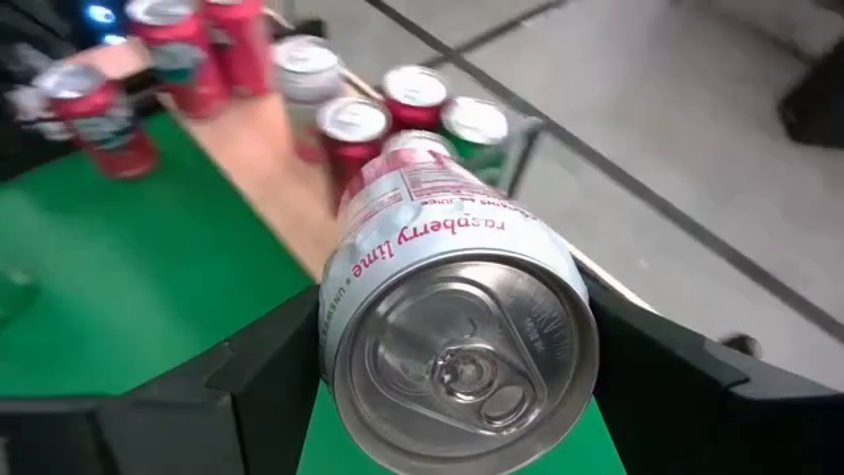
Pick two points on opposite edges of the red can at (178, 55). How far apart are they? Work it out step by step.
Real span ≈ 5.7 cm
Edges: (153, 64), (208, 45)
Span in pixels = √((208 − 153)² + (64 − 45)²) = 58 px
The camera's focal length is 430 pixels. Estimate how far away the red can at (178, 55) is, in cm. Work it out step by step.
Distance from the camera = focal length × real span ÷ span in pixels = 430 × 5.7 ÷ 58 = 42.3 cm
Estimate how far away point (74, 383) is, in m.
0.38
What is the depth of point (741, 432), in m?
0.06
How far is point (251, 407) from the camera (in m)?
0.06
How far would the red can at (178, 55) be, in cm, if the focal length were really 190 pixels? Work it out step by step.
Distance from the camera = focal length × real span ÷ span in pixels = 190 × 5.7 ÷ 58 = 18.7 cm
